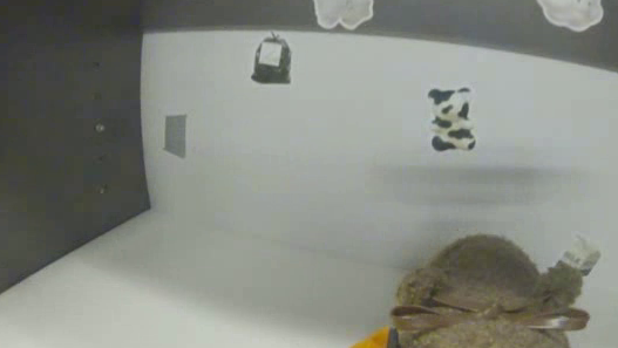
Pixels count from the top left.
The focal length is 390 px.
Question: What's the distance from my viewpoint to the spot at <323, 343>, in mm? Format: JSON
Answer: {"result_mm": 226}

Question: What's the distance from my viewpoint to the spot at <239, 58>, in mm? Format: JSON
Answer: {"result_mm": 288}

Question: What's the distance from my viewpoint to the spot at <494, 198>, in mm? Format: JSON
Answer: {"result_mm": 248}

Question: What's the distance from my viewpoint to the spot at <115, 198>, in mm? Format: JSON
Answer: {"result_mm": 340}

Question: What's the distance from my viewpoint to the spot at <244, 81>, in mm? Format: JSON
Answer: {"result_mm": 293}

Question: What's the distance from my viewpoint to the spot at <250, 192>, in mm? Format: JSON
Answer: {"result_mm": 328}

